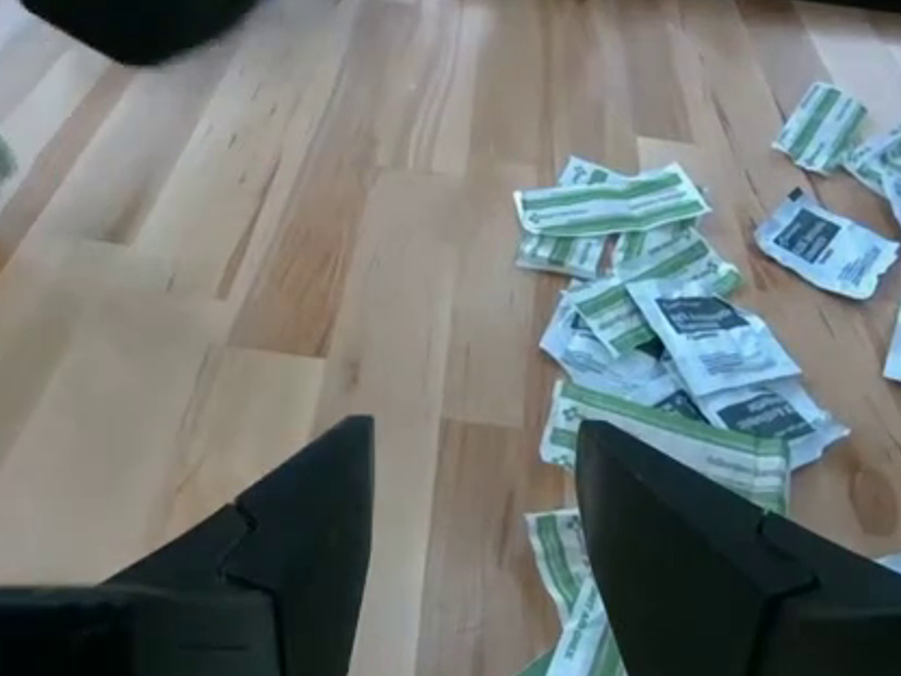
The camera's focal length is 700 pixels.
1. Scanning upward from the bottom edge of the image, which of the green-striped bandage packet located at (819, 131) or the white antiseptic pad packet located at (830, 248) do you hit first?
the white antiseptic pad packet
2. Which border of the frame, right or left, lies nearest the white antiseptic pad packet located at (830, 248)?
right
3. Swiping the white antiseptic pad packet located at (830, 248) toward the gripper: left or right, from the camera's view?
left
